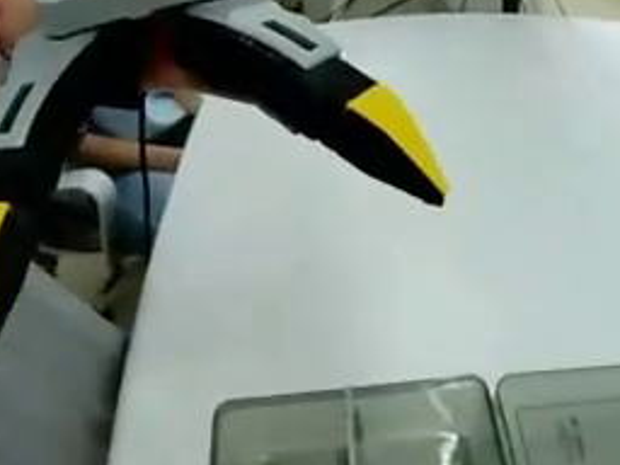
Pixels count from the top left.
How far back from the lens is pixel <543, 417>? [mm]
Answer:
Around 192mm.
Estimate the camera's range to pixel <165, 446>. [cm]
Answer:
It's 24.5cm away.
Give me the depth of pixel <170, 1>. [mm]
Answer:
Approximately 190mm.
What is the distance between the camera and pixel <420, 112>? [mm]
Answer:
Roughly 462mm from the viewpoint.
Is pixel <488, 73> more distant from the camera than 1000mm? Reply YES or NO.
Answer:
NO.
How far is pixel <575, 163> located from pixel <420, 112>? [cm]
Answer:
About 14.9cm, straight-line.
